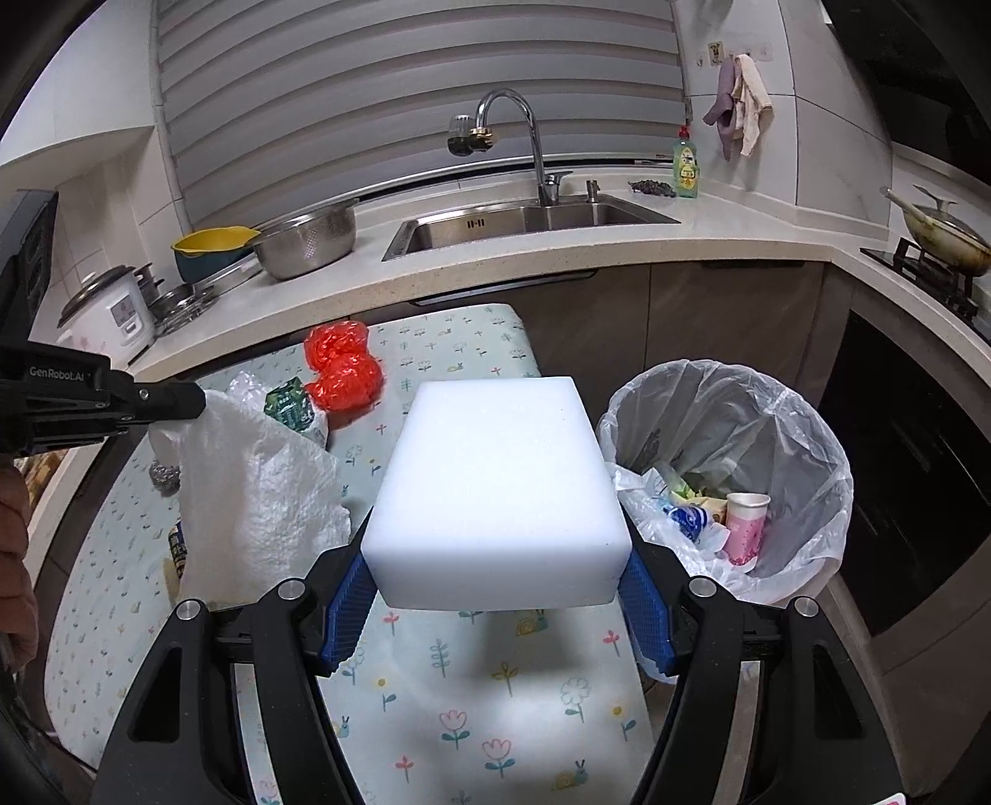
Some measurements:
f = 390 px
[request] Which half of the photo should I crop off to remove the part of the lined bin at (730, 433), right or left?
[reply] right
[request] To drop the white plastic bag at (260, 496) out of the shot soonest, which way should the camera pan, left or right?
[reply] right
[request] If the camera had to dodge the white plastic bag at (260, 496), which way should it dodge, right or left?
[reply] right
